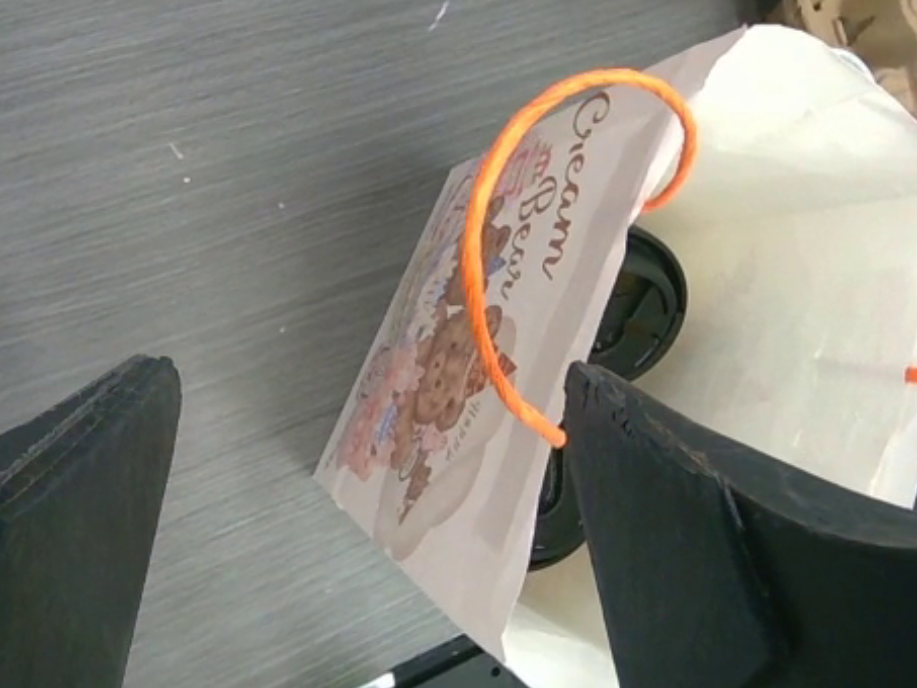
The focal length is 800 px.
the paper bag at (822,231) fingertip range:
25.4 centimeters
